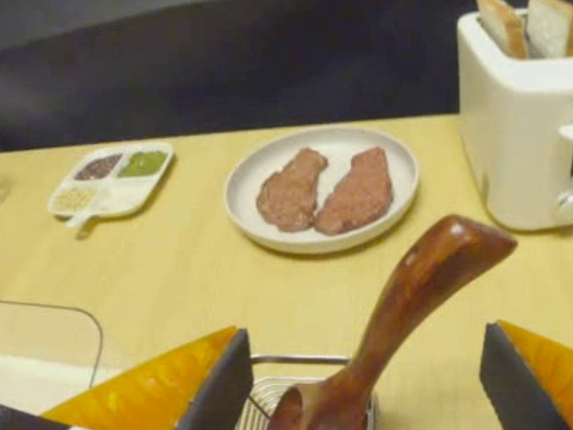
Operator: Between the dark brown wooden spoon at (375, 349) and the round white plate at (322, 186), what's the distance?
Options: 0.651 meters | 0.150 meters | 0.312 meters
Robot: 0.312 meters
Operator: what is distance of the white two-slot toaster at (547, 116) to the camera
Options: 0.074 meters | 0.564 meters | 0.146 meters | 0.287 meters
Robot: 0.287 meters
Operator: If I drew a straight line from the spot at (207, 116) to the white two-slot toaster at (547, 116), how long would it be?
Options: 0.262 meters | 0.571 meters
Robot: 0.571 meters
Operator: Distance of the spot at (207, 116) from the lens?
Options: 0.748 meters | 0.408 meters
Robot: 0.748 meters
Operator: What distance is the round white plate at (322, 186) from the camera at?
Options: 0.479 meters | 0.759 meters | 0.190 meters | 0.302 meters
Robot: 0.479 meters
Operator: how far away is the dark brown wooden spoon at (375, 349) from the camera in this shot
Options: 0.338 meters | 0.629 meters | 0.098 meters | 0.182 meters
Robot: 0.182 meters
